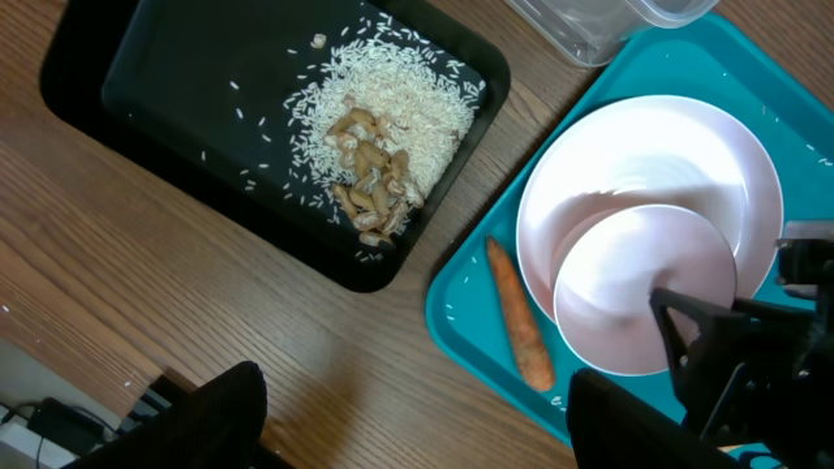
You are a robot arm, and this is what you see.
As the camera sees it, are both 'the gripper isn't left of the carrot' and 'the carrot isn't right of the gripper' true? -> No.
If this photo were rotated 90 degrees counterclockwise, would the teal tray seen at column 699, row 63 end up nearer the bottom or top? -> Top.
Would the teal tray seen at column 699, row 63 get closer to the centre if the camera's view shifted left? -> No.
To measure how far the carrot is from the gripper, holding the tape's zero end at the gripper, which way would the tape run as seen from the camera, right or left? -> Right.
